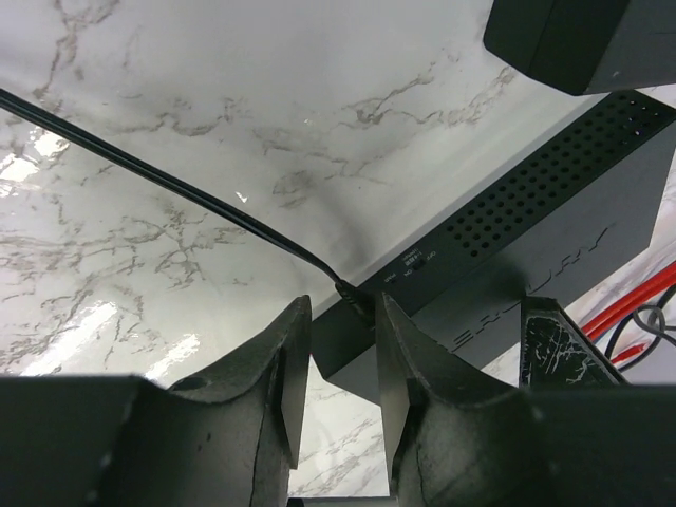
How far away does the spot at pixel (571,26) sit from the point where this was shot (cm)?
9.0 cm
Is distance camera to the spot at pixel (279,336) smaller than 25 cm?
yes
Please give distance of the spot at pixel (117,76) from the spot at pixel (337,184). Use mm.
64 mm
